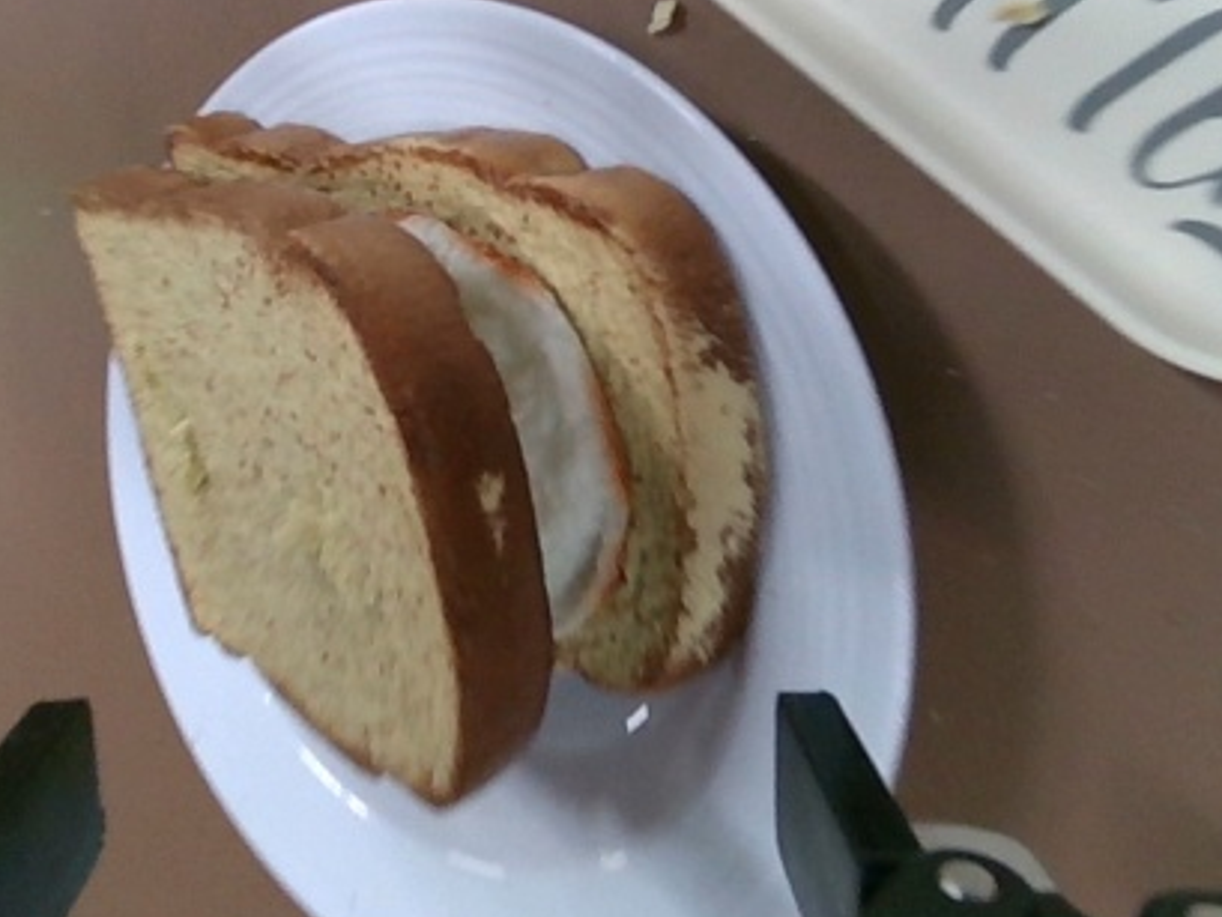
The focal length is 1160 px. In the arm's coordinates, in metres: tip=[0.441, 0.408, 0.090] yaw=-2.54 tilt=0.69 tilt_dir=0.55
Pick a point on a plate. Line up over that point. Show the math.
Plate: pixel (611, 870)
Spot straight below the gripper: (547, 654)
Offset right in the image ~ -0.018 m, ignoring height (the point only appears right of the landing spot because of the viewpoint)
Offset up in the image ~ -0.064 m
Image right, in the arm's axes = (cos(yaw), sin(yaw)) = (cos(-2.54), sin(-2.54)) = (-0.824, -0.566)
Image up, in the arm's axes = (-sin(yaw), cos(yaw)) = (0.566, -0.824)
Move = offset right * image right + offset up * image up = -0.018 * (-0.824, -0.566) + (-0.064) * (0.566, -0.824) = (-0.021, 0.063) m
Target = tip + move = (0.441, 0.408) + (-0.021, 0.063) = (0.420, 0.471) m
Length of the move = sqrt((-0.021)**2 + 0.063**2) = 0.066 m
Lined up already (within 0.02 m)? 0.066 >= 0.02, so no
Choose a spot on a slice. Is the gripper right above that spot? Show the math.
Slice: pixel (318, 398)
Spot straight below the gripper: (547, 654)
Offset right in the image ~ -0.033 m
Offset up in the image ~ 0.040 m
Image right, in the arm's axes = (cos(yaw), sin(yaw)) = (cos(-2.54), sin(-2.54)) = (-0.824, -0.566)
Image up, in the arm's axes = (-sin(yaw), cos(yaw)) = (0.566, -0.824)
Move = offset right * image right + offset up * image up = -0.033 * (-0.824, -0.566) + 0.040 * (0.566, -0.824) = (0.050, -0.014) m
Target = tip + move = (0.441, 0.408) + (0.050, -0.014) = (0.491, 0.394) m
Length of the move = sqrt(0.050**2 + (-0.014)**2) = 0.052 m
Lined up (within 0.02 m)? 0.052 >= 0.02, so no
